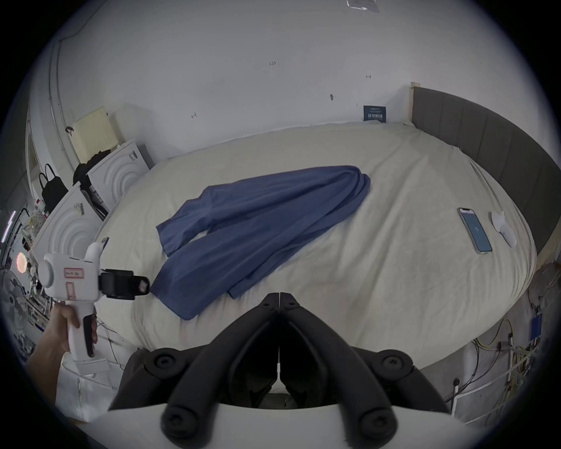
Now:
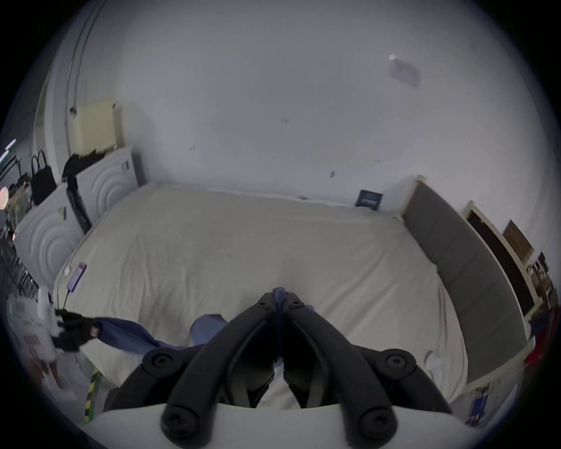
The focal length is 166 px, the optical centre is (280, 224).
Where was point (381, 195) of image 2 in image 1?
[384, 108]
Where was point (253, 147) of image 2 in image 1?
[250, 93]
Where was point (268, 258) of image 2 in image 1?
[293, 157]
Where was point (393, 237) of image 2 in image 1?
[408, 133]
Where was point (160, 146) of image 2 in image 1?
[162, 127]
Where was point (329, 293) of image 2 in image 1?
[365, 165]
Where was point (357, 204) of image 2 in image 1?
[364, 119]
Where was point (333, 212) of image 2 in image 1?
[344, 125]
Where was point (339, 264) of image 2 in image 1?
[364, 149]
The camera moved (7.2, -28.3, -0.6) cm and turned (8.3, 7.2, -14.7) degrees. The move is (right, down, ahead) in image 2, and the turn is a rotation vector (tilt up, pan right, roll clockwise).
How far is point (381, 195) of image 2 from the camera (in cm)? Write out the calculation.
In image 1: (384, 108)
Lens distortion: too large to triangulate
Depth by eye ≈ 101.4 cm
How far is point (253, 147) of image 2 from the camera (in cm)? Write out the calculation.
In image 1: (250, 93)
Lens distortion: too large to triangulate
Depth by eye ≈ 96.5 cm
